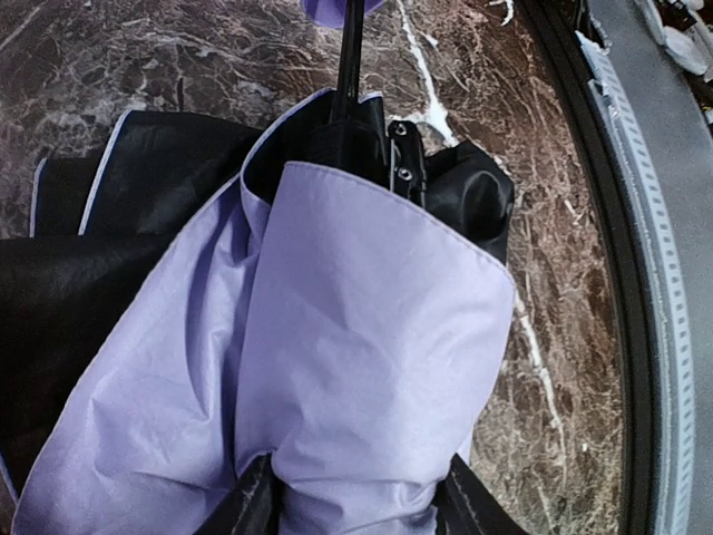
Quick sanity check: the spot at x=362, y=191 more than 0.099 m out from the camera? no
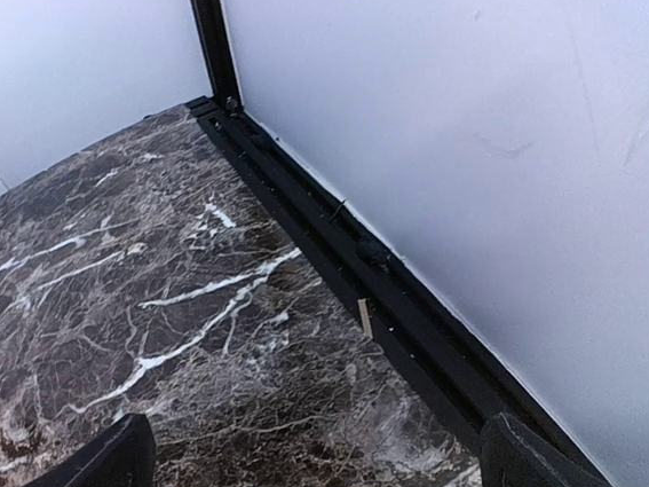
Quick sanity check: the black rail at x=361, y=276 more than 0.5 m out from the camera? no
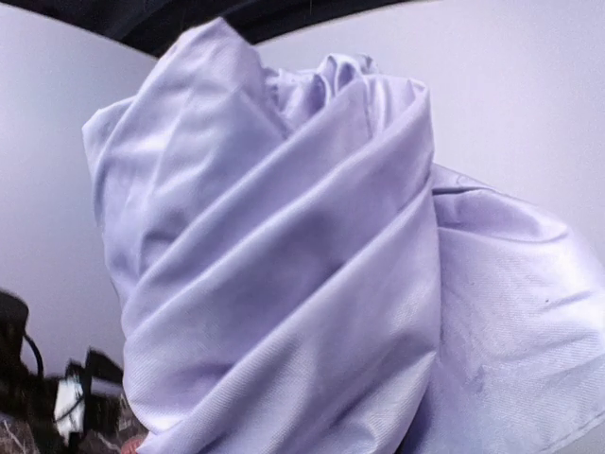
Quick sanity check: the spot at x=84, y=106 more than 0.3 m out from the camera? yes
